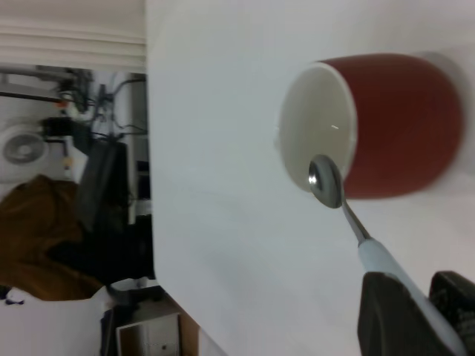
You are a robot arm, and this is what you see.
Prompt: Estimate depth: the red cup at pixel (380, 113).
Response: 24.0 cm

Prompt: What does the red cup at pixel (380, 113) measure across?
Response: 11.0 cm

